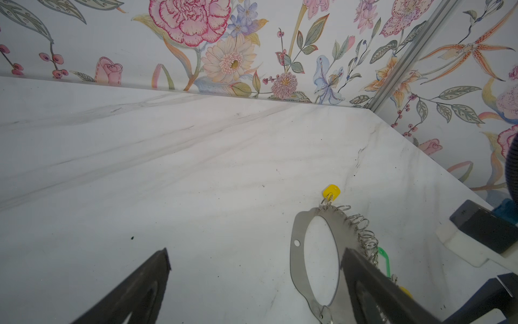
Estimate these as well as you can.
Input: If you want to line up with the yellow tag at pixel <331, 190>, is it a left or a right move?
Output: Right
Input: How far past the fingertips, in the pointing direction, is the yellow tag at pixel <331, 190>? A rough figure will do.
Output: About 22 centimeters
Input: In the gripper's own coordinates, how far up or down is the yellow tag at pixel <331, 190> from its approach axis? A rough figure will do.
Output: Down by 12 centimeters
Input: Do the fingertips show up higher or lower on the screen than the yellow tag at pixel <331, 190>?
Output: Lower
